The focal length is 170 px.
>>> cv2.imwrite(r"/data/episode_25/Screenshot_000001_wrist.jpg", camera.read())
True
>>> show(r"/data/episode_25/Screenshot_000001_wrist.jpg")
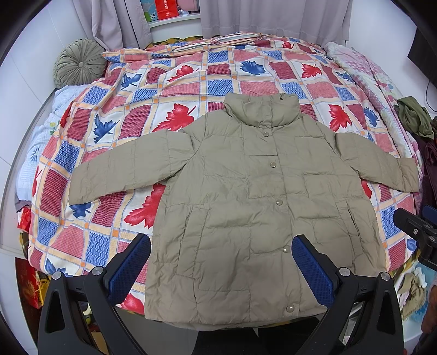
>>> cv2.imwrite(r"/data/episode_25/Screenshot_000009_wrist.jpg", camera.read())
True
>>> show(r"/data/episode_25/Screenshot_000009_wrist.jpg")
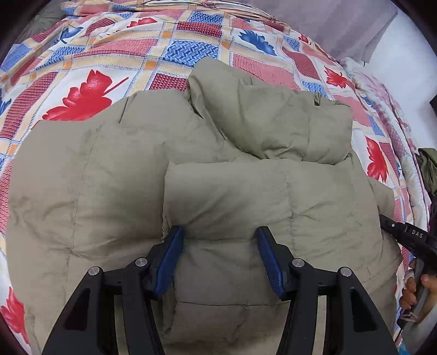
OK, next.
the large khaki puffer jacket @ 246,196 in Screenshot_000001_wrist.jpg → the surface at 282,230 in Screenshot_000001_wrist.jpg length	10.7 cm
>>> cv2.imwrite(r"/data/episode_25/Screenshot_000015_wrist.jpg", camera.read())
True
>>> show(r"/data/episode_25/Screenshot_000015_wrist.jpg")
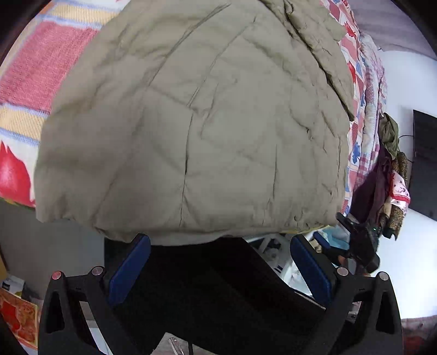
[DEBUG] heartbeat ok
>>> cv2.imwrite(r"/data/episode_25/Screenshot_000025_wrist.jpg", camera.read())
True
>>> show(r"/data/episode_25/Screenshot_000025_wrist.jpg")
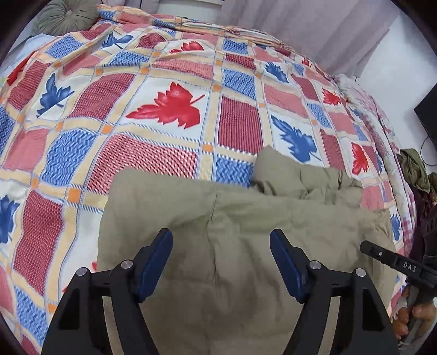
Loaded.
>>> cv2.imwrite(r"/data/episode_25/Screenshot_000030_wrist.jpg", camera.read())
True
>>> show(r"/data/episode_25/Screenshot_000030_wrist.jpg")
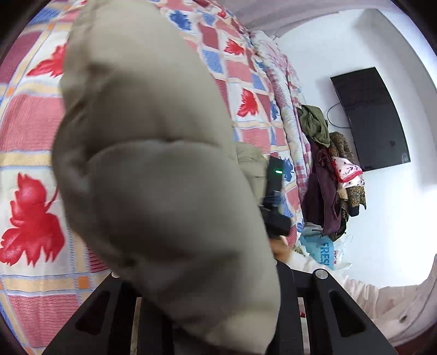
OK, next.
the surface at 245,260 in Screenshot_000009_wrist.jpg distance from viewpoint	10.0 cm
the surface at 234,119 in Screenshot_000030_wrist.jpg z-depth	51.0 cm
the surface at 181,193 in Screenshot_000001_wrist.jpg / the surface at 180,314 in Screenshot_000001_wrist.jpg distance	26.2 cm
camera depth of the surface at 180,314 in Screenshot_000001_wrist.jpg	24.8 cm
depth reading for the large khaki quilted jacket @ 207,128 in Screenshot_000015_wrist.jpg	12.6 cm
